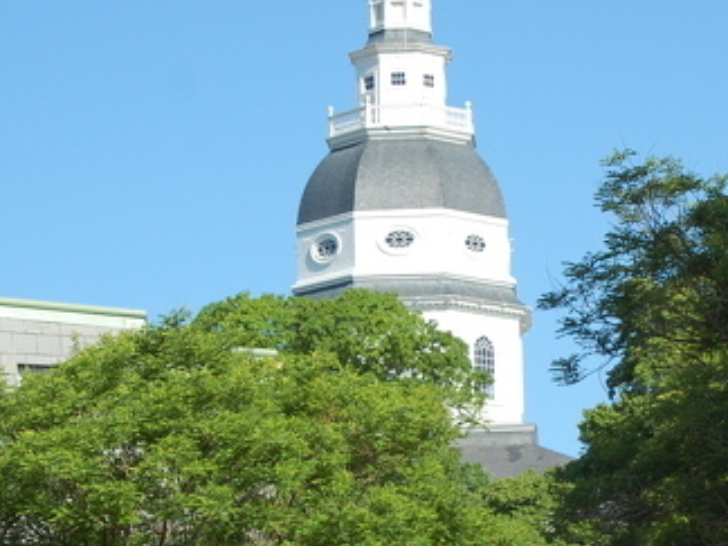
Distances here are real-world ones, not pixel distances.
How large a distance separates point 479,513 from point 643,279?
9.33 meters

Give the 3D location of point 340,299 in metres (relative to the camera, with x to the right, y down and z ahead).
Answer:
(-0.59, 0.68, 63.78)

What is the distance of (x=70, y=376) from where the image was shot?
3110 cm

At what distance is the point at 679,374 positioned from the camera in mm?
25688

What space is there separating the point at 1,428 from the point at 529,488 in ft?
109

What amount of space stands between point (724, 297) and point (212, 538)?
28.2ft

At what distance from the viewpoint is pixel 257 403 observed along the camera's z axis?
31.1 m

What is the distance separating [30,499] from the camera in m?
30.0

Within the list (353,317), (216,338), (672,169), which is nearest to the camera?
(672,169)

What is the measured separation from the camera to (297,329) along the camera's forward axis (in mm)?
61974

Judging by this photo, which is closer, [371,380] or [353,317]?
[371,380]

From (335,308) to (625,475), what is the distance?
3689cm

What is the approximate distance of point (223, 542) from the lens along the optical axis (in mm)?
30405

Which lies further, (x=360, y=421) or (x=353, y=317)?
(x=353, y=317)

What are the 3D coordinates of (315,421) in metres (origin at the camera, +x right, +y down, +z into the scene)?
(-0.62, 1.89, 32.25)

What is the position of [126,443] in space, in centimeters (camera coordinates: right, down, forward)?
(-283, 204, 3020)

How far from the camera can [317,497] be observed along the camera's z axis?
30.8 m

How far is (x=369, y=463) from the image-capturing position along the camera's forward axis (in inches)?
1348

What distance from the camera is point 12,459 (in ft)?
97.2

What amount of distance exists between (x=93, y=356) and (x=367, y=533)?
13.3ft

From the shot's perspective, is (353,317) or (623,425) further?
(353,317)

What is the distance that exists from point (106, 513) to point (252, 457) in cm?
189

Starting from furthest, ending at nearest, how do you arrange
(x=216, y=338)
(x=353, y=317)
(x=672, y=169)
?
(x=353, y=317)
(x=216, y=338)
(x=672, y=169)
